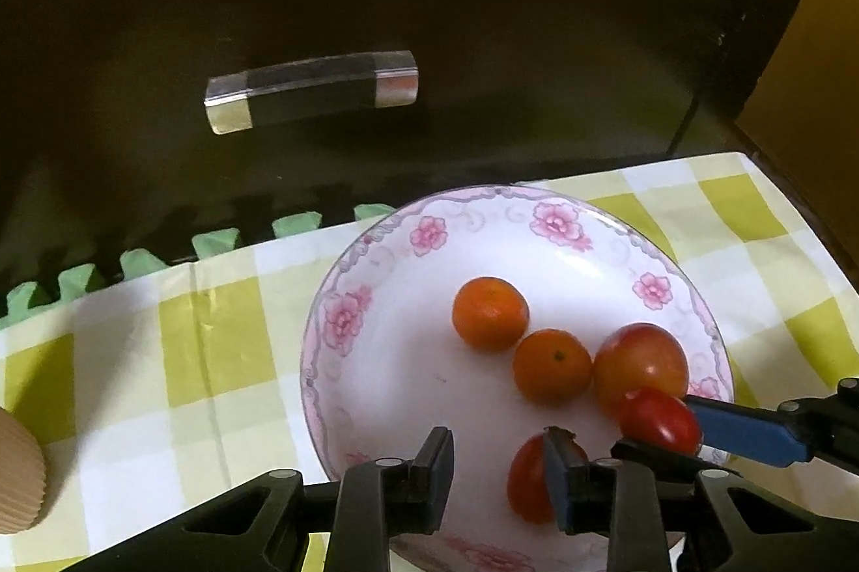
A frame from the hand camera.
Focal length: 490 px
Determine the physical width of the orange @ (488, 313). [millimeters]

32mm

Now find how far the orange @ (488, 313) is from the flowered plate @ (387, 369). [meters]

0.048m

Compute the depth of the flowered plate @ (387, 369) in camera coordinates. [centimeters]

19.8cm

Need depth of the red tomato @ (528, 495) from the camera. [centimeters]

16.8cm

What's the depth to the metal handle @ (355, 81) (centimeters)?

17.1cm

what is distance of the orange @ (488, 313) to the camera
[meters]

0.197m

